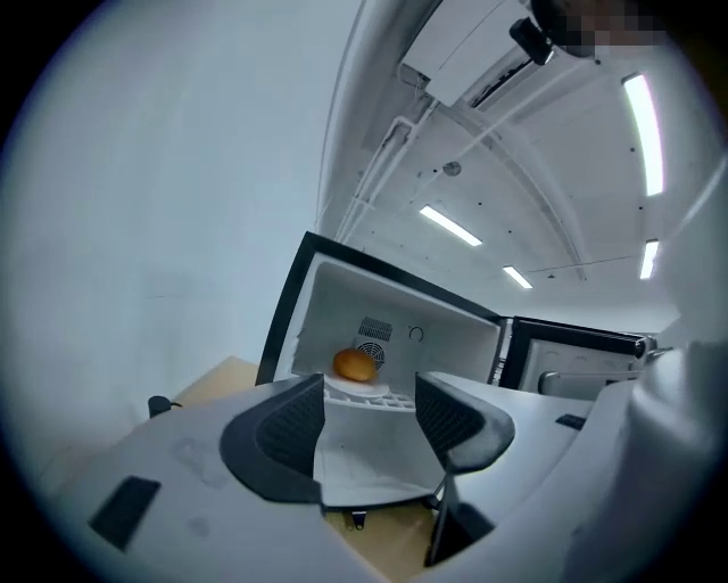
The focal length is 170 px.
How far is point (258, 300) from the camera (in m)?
0.89
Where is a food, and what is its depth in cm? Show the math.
Location: (353, 364)
Opposite edges: (334, 355), (374, 375)
Span in the image = sqrt((374 - 334)**2 + (375 - 355)**2) = 45 px
True span ~ 9.0 cm
Distance = focal length * true span / span in the image = 170 * 9.0 / 45 = 34.0 cm
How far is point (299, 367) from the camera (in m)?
0.34
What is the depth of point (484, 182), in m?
1.85
